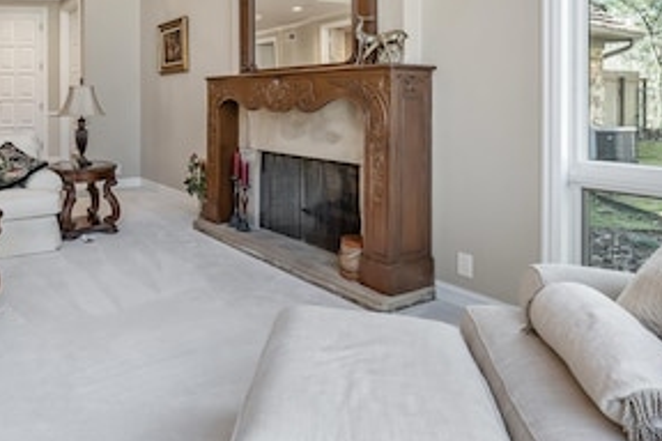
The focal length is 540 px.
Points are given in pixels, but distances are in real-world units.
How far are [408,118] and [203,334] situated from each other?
1.54 metres

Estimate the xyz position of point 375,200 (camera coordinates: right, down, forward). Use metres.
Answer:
(0.21, -0.14, 3.10)

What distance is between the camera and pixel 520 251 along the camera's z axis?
9.80 feet

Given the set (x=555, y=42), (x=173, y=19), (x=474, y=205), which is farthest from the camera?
(x=173, y=19)

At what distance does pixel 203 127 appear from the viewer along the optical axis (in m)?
5.15

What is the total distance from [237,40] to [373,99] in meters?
1.82

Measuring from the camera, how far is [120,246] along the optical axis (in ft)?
12.8

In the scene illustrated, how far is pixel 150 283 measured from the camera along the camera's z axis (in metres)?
3.25

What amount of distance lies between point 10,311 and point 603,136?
3.00m

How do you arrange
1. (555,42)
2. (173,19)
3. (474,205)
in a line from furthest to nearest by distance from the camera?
(173,19)
(474,205)
(555,42)

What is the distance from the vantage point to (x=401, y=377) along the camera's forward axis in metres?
1.47

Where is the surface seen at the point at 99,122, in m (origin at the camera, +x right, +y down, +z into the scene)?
(-2.76, -1.16, 5.98)

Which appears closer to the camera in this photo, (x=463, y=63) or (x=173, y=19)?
(x=463, y=63)

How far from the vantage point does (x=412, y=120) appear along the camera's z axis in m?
3.07

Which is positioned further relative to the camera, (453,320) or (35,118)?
(35,118)

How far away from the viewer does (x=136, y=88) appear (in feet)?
20.1

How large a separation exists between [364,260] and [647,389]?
1980mm

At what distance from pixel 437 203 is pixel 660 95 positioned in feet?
3.72

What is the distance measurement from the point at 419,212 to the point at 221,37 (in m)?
2.62

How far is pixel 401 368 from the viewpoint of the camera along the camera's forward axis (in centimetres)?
151

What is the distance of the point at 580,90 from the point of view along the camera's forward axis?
2732 mm

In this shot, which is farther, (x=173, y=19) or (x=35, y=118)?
(x=35, y=118)

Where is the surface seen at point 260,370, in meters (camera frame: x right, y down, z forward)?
(-0.20, 0.36, 1.47)
